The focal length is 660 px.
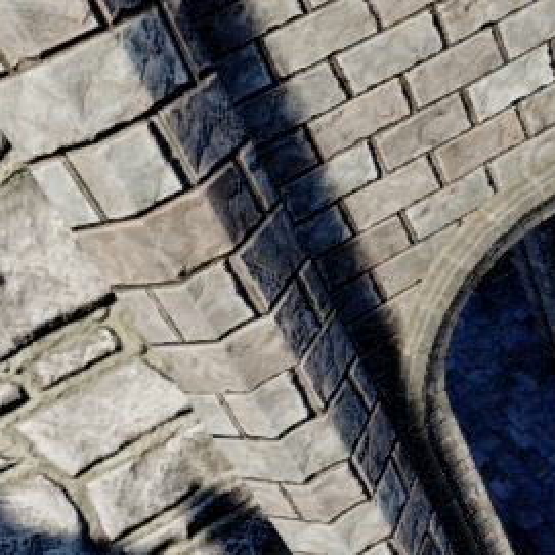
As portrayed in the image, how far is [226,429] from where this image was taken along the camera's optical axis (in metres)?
2.52

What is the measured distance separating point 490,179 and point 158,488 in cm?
206

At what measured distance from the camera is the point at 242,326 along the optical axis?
2.22 meters

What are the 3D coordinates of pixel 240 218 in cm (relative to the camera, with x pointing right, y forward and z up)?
(-11, 214, 19)

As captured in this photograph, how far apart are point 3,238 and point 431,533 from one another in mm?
2224

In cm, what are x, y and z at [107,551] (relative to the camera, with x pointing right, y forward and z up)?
(-77, 314, -127)

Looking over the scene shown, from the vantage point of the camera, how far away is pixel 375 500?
2.64m

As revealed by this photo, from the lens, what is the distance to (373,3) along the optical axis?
246cm

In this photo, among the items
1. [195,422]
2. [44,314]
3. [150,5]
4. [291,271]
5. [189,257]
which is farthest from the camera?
[195,422]

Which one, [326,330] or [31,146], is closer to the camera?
[31,146]

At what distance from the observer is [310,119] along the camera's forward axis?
8.44ft

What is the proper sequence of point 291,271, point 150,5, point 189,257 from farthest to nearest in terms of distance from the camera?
point 291,271 > point 189,257 > point 150,5

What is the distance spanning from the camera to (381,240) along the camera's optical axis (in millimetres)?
2832

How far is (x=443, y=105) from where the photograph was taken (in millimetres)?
2673

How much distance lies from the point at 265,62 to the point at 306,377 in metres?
1.17

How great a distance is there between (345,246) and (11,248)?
4.26ft

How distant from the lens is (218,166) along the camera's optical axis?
208 cm

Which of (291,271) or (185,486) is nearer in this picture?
(291,271)

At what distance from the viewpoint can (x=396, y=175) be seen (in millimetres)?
2736

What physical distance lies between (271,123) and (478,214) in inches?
40.6

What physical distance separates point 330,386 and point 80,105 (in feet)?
4.25

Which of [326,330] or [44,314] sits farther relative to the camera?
[44,314]

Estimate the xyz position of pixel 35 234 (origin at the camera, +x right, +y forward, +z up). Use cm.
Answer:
(-88, 255, 16)
